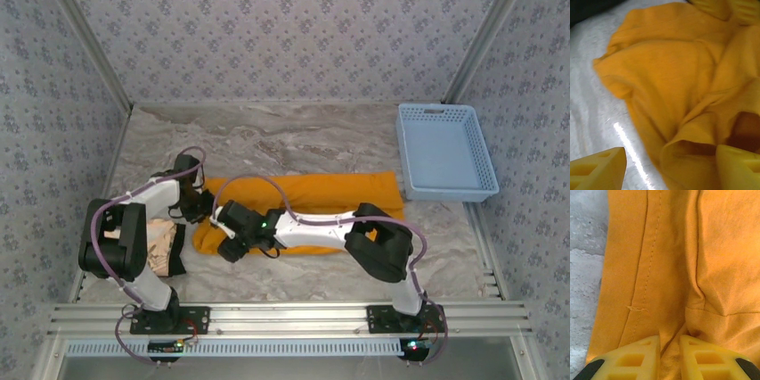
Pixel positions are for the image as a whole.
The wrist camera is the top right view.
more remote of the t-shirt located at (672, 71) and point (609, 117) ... point (609, 117)
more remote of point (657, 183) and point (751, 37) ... point (657, 183)
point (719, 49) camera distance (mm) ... 116
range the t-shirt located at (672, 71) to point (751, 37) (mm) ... 62
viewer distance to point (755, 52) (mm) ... 110
